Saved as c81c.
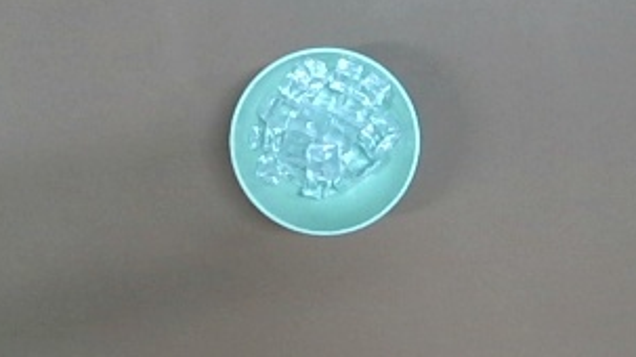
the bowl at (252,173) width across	137 mm
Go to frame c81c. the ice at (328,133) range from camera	599 mm
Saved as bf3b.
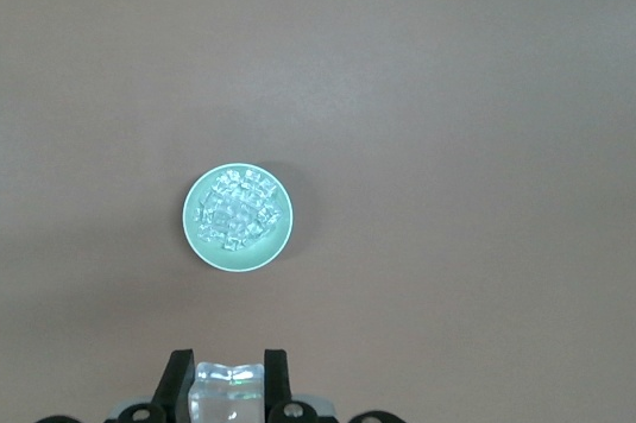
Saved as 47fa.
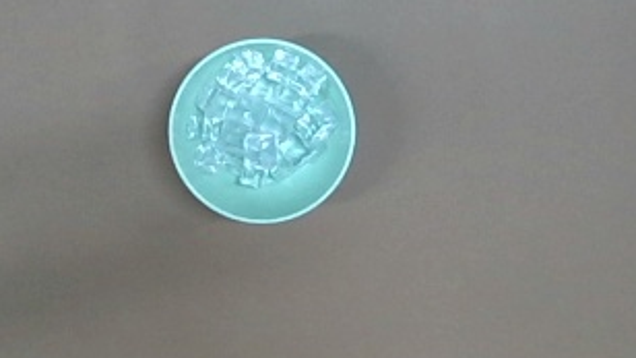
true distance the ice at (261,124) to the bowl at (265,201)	58 mm
